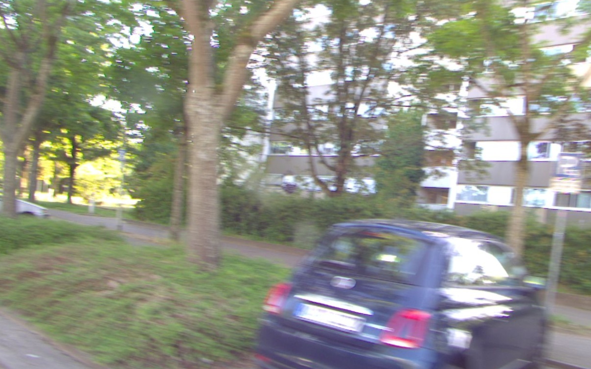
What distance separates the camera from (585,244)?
10.5 meters

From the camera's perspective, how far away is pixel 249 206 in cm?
1932

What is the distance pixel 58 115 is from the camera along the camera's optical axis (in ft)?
79.1

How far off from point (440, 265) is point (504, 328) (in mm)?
991

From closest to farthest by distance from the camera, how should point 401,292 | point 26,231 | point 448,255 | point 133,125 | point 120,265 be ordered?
1. point 401,292
2. point 448,255
3. point 120,265
4. point 26,231
5. point 133,125

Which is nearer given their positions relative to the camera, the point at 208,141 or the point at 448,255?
the point at 448,255

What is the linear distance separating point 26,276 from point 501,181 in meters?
29.9

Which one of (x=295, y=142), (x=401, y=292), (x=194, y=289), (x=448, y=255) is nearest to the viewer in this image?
(x=401, y=292)

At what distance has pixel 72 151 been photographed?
112 feet

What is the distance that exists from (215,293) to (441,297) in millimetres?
2891

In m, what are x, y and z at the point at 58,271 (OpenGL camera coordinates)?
(-2.78, -1.02, -6.11)

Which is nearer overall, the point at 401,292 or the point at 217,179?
the point at 401,292

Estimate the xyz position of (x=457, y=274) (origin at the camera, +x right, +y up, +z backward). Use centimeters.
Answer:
(121, -64, -344)

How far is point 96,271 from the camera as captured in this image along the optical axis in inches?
227

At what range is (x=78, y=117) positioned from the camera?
23.1m

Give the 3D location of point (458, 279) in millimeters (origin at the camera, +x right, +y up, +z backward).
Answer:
(1159, -650, -3280)

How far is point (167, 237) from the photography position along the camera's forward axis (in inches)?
726

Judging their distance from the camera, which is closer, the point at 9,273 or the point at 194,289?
the point at 194,289

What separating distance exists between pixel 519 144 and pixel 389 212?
22.9 ft

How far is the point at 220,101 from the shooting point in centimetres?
686

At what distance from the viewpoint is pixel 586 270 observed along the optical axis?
34.1ft

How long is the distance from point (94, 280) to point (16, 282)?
144 centimetres

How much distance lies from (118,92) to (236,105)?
917cm
